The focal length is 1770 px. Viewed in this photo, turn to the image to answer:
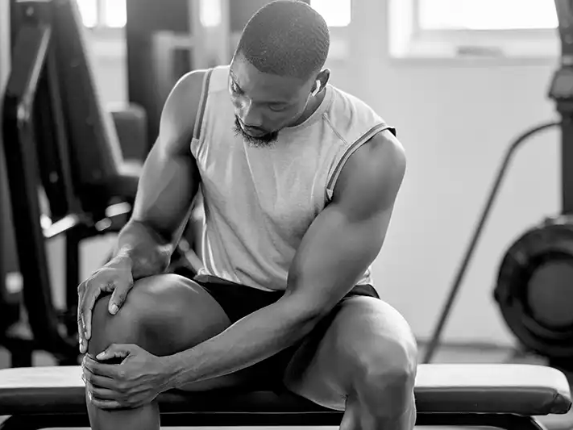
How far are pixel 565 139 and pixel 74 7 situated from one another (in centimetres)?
161

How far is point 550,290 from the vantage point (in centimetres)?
558

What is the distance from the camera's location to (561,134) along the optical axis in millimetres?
5686

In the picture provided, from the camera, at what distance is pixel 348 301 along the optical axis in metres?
2.81

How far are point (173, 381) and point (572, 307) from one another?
312 cm

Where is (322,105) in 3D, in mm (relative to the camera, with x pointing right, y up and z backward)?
(60, 181, -2921)

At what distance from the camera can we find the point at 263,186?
289 cm

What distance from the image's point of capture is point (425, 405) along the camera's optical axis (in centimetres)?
293

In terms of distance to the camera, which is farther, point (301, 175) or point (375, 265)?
point (375, 265)

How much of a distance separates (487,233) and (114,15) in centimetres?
222

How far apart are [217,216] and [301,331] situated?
36cm

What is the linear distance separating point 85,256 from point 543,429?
473cm

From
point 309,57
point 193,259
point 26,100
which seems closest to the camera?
point 309,57

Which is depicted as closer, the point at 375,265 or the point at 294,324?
the point at 294,324

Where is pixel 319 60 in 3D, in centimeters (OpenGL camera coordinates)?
(5, 23, -266)

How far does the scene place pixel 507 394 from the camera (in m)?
2.93

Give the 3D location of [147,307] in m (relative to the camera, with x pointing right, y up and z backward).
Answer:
(-0.21, -0.14, -2.63)

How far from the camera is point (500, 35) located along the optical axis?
692cm

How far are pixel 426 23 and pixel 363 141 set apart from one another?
14.3 feet

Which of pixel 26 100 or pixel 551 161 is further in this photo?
pixel 551 161

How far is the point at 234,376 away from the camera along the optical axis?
2907 millimetres

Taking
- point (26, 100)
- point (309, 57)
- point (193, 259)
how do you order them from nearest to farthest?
point (309, 57), point (26, 100), point (193, 259)

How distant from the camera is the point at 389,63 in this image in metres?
6.75
